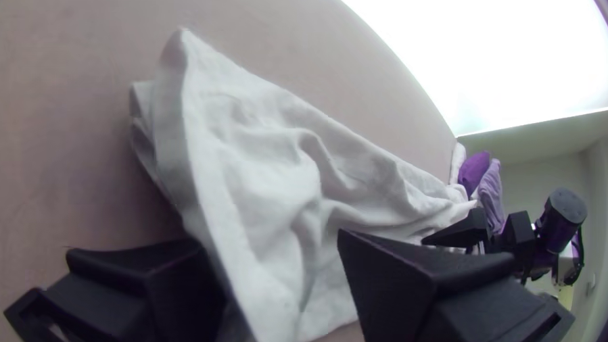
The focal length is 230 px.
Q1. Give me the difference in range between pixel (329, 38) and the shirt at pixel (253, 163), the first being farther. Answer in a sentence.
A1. The front-to-back separation from the shirt at pixel (253, 163) back to pixel (329, 38) is 0.119 meters.

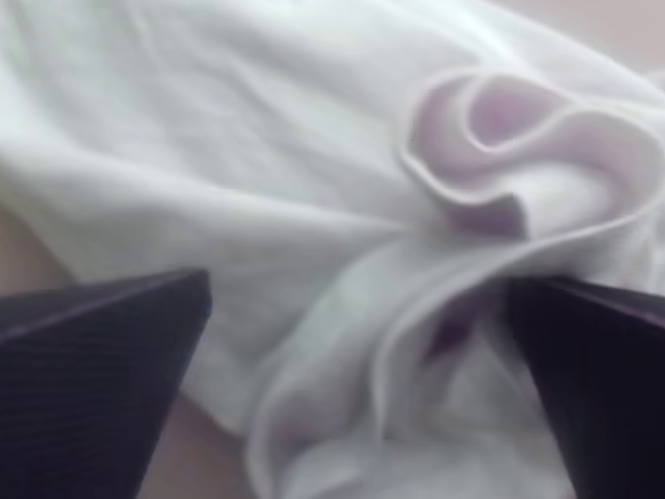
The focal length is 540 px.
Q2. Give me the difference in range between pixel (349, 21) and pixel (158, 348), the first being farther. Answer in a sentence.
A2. The front-to-back separation from pixel (158, 348) back to pixel (349, 21) is 0.048 meters.

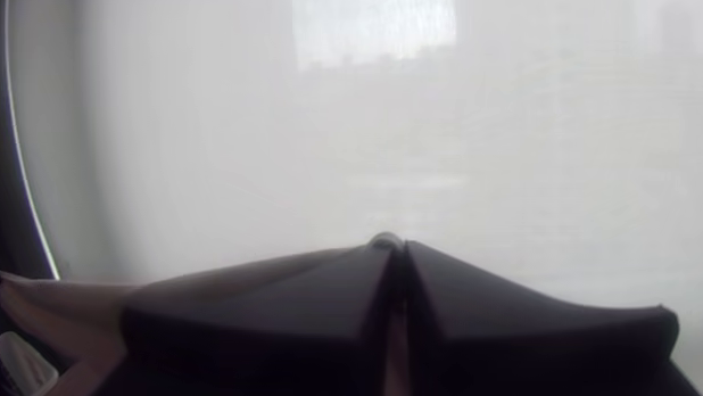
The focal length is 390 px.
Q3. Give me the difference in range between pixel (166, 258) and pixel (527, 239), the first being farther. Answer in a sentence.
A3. The front-to-back separation from pixel (527, 239) back to pixel (166, 258) is 0.231 meters.

